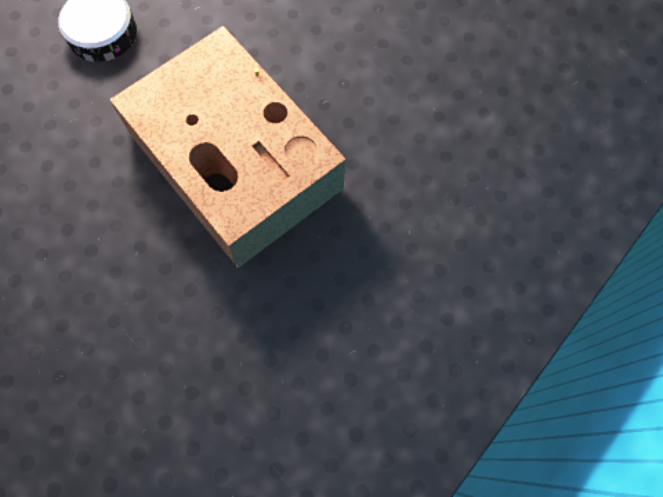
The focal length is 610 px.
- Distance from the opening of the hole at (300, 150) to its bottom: 0.4 cm
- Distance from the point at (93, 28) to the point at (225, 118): 22.3 cm
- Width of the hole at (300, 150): 3.3 cm
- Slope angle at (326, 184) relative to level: 90 deg
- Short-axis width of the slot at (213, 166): 3.2 cm
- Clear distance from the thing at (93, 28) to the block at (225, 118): 9.4 cm
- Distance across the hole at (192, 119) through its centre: 1.4 cm
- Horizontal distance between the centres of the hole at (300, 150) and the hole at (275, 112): 5.1 cm
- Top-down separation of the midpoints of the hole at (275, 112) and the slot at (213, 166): 8.7 cm
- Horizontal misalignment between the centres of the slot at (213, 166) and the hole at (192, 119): 5.9 cm
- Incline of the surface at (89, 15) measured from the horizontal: 0 deg
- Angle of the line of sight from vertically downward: 19 deg
